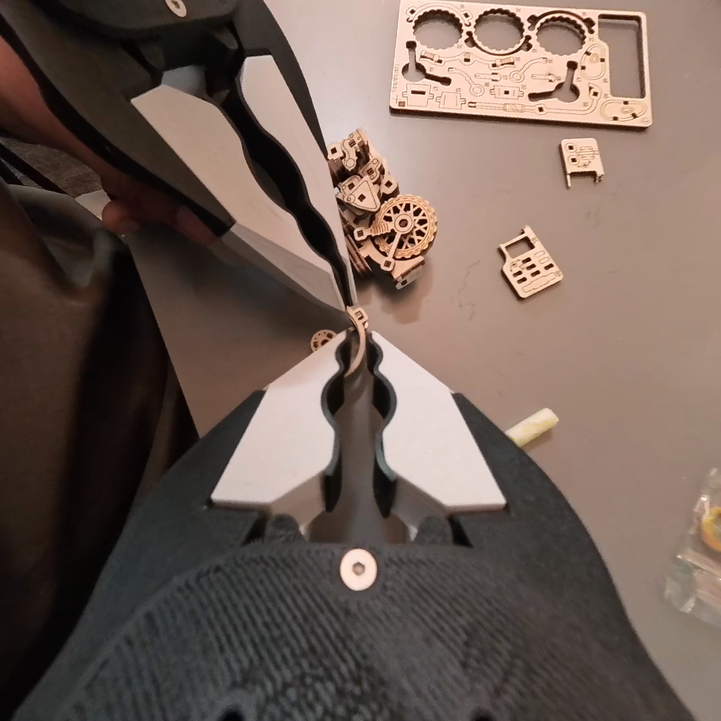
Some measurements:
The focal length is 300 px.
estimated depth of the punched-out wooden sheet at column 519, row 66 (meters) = 0.200
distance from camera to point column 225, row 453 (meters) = 0.074
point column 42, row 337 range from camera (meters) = 0.144
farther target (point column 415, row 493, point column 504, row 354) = point column 504, row 354
